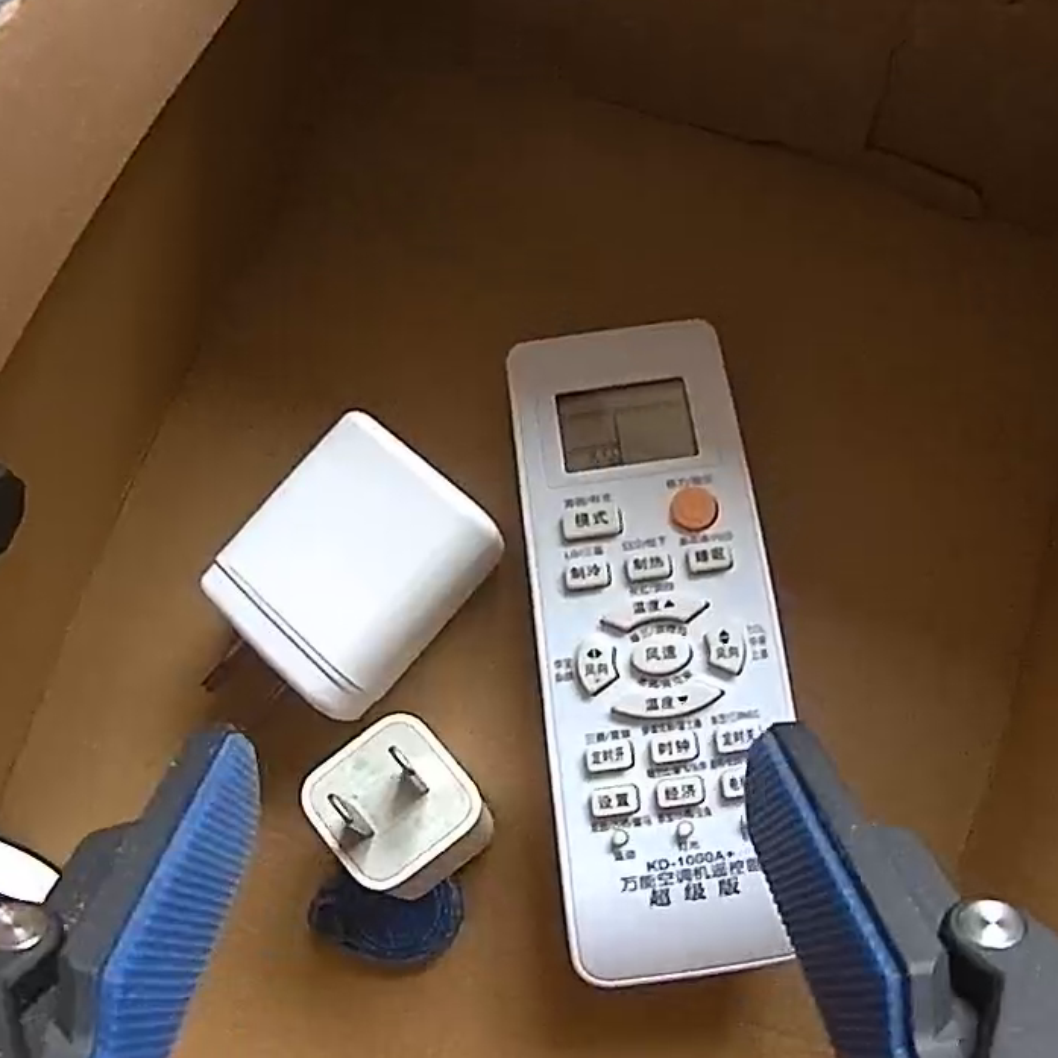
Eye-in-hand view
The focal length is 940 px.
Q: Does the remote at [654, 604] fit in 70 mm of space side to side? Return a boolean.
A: True
